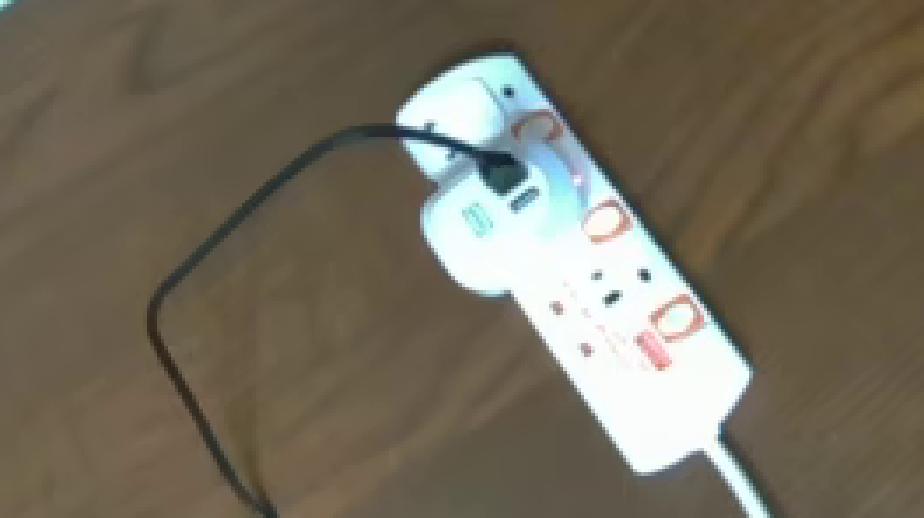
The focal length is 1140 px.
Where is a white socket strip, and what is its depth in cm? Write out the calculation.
Location: (614, 306)
Edges: (518, 300), (637, 215)
Size in the image = √((637 - 518)² + (300 - 215)²) = 146 px
True size ≈ 6.6 cm
Depth = focal length · true size / size in the image = 1140 · 6.6 / 146 = 51.5 cm
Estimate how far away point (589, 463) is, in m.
0.51
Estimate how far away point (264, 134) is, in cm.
59.2
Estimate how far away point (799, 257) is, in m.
0.51
